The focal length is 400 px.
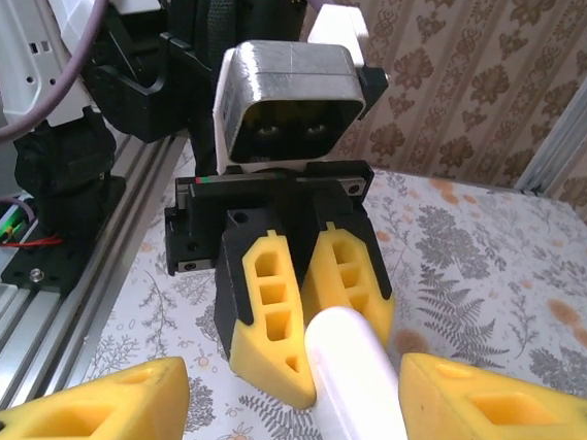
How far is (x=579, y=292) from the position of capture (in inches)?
22.16

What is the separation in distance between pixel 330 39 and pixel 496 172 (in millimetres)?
778

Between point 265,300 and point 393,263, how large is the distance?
0.413m

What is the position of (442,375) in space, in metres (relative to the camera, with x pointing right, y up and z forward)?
(0.029, -0.030, 0.078)

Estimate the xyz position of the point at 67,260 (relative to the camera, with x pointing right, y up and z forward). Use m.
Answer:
(-0.247, -0.044, 0.434)

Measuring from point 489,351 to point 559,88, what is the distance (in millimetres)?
518

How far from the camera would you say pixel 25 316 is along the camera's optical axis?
1.264 ft

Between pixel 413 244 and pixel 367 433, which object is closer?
pixel 367 433

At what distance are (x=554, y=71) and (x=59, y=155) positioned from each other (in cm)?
76.2

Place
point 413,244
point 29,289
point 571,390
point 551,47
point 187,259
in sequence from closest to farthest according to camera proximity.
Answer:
point 187,259 → point 29,289 → point 571,390 → point 413,244 → point 551,47

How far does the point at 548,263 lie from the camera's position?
0.599m

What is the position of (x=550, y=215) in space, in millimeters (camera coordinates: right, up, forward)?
(450, 7, 704)

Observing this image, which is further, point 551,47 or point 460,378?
point 551,47

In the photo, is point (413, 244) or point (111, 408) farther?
point (413, 244)

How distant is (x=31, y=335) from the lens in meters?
0.372

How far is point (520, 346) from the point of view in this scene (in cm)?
46.9

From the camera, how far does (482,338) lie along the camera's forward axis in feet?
1.534

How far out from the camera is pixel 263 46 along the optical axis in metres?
0.125

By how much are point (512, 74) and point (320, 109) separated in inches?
27.67

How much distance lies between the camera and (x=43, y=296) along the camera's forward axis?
0.405 metres

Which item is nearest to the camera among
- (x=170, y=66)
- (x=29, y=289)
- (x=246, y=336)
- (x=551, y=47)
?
(x=246, y=336)

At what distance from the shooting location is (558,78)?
69.5cm

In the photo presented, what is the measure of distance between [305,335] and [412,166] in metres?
0.719
